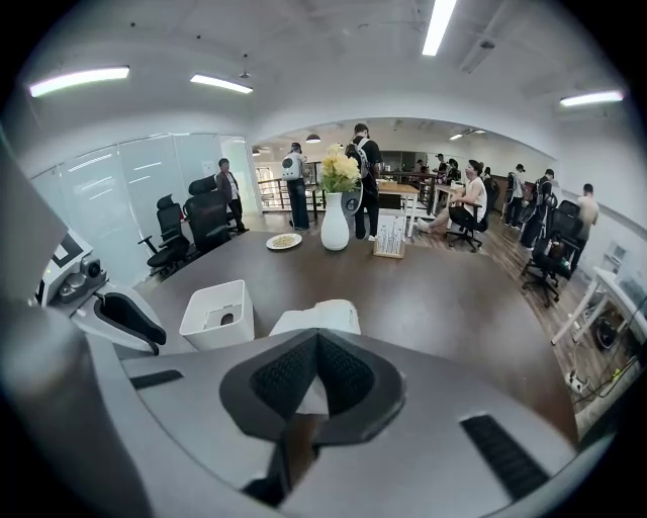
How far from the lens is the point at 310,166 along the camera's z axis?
2667 mm

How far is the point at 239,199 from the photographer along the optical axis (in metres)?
2.843

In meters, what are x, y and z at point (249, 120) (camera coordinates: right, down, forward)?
(-2.038, -3.770, 3.189)

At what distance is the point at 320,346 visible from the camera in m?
0.097

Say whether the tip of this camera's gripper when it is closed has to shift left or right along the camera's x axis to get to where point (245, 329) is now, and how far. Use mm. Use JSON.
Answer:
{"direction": "left", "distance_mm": 128}

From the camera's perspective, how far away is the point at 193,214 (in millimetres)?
1203

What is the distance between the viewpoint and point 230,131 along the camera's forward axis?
112.12 inches

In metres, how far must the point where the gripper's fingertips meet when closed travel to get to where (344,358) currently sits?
0.034

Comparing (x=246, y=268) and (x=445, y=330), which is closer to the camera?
(x=445, y=330)

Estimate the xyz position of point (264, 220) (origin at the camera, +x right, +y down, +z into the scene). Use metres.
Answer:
(-1.480, -0.913, 3.718)

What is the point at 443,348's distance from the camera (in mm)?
207

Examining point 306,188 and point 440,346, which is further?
point 306,188

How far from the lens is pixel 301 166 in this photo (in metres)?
2.211

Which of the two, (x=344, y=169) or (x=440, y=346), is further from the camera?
(x=344, y=169)

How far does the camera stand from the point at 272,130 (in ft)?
10.377

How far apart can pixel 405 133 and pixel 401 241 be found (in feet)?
15.252

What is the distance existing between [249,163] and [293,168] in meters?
2.608

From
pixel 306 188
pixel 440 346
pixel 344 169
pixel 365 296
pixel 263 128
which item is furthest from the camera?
pixel 263 128

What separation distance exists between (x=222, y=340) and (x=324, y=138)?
17.178ft

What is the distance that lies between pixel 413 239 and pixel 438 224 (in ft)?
1.997

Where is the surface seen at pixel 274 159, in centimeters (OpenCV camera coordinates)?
(-148.8, -301.2, 419.5)

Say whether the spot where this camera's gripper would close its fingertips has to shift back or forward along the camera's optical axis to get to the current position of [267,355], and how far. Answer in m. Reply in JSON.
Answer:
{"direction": "back", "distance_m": 0.038}

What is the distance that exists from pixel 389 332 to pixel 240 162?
477.1cm

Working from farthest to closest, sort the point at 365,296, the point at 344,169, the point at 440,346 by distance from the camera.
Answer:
the point at 344,169, the point at 365,296, the point at 440,346

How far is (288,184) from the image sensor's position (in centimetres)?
234.5

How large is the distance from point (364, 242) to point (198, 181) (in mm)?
1657

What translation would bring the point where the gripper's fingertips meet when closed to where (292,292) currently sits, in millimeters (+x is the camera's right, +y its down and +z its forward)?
(-68, 41, 270)
